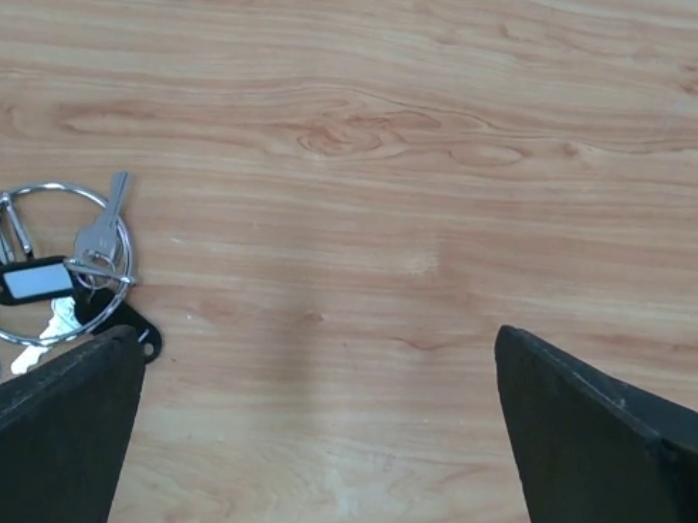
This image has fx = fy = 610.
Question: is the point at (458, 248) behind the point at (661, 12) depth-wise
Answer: nope

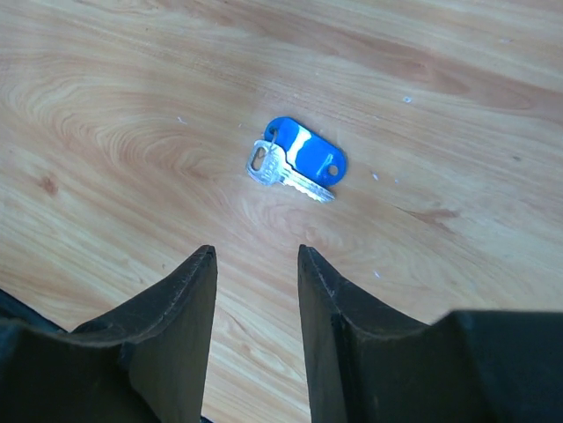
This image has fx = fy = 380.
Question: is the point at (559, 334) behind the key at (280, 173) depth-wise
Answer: nope

